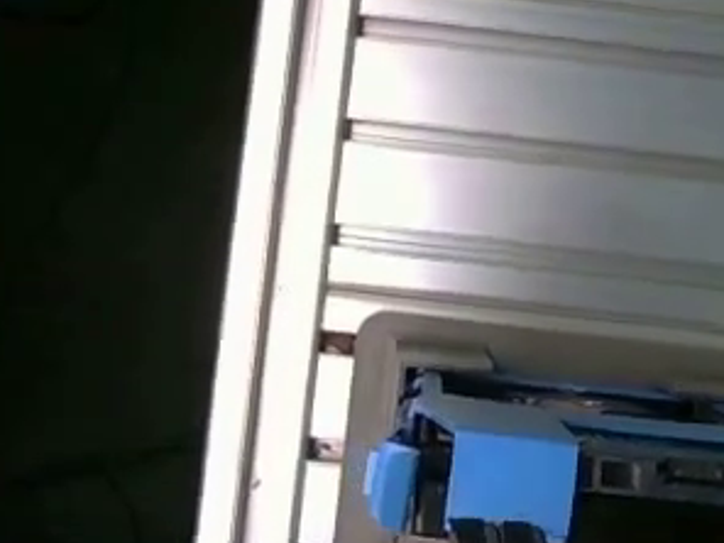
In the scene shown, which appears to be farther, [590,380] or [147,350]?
[147,350]

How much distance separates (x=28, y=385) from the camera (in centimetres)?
122.5

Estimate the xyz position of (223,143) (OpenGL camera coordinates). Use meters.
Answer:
(-0.169, 0.159, -1.202)

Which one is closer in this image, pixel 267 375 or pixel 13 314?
pixel 267 375

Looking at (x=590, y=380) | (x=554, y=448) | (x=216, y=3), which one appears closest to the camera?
(x=554, y=448)

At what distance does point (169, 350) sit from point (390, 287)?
2.915 ft

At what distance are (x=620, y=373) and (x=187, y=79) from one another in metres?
0.947

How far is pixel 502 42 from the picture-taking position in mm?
358

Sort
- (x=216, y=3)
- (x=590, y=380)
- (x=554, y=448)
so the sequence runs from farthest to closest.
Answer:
(x=216, y=3) > (x=590, y=380) > (x=554, y=448)

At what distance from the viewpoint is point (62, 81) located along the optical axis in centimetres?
121.1

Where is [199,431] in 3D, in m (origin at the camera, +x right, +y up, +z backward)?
(-0.196, -0.193, -1.213)

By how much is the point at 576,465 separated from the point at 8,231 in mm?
1128

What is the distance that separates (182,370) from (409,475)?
1.032 m

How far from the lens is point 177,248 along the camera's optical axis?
47.56 inches

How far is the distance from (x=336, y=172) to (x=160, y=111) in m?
0.888

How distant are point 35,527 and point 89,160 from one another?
45.2 centimetres

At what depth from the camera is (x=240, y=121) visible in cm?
120.0

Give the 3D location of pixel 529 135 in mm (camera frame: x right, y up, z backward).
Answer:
(63, 51, -358)

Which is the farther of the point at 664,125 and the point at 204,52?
the point at 204,52

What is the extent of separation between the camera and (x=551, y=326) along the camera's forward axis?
0.359 meters

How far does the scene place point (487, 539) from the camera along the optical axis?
0.153 metres

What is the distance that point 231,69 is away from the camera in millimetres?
1200

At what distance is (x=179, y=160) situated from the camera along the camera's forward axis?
3.955 feet
